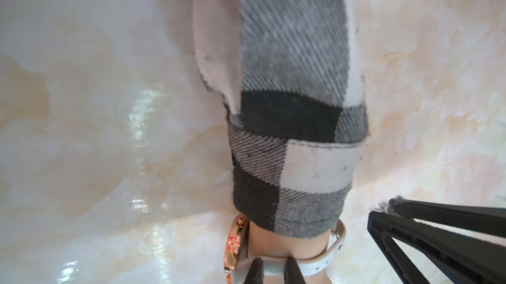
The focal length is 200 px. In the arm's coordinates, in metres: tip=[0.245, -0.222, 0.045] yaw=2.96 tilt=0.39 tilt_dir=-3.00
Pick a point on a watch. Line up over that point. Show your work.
Watch: at (239, 260)
Going straight down, the gripper lands at: (276, 267)
Offset right in the image: about -0.016 m
Offset up in the image: about 0.000 m
Image right, in the arm's axes = (cos(yaw), sin(yaw)) = (cos(2.96), sin(2.96)) = (-0.984, 0.181)
Image up, in the arm's axes = (-sin(yaw), cos(yaw)) = (-0.181, -0.984)
Move = offset right * image right + offset up * image up = -0.016 * (-0.984, 0.181) + 0.000 * (-0.181, -0.984) = (0.016, -0.003) m
New position = tip + move = (0.245, -0.222) + (0.016, -0.003) = (0.261, -0.225) m
Length of the move = sqrt(0.016^2 + (-0.003)^2) = 0.016 m
Lined up to begin with (within 0.02 m)? 0.016 < 0.02, so yes
